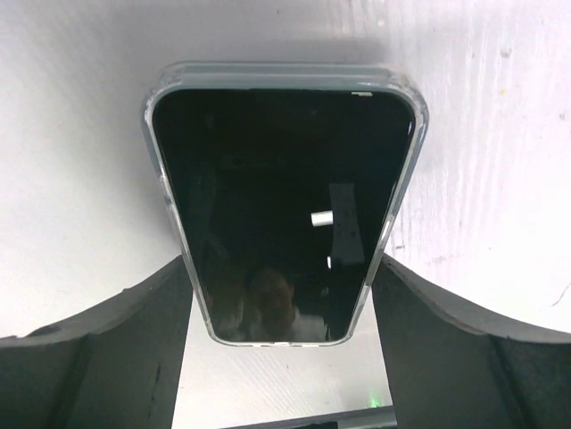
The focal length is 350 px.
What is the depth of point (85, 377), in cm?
6.5
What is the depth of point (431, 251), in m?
0.158
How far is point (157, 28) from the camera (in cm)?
9.7
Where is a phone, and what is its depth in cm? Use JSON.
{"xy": [284, 163], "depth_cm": 9.3}
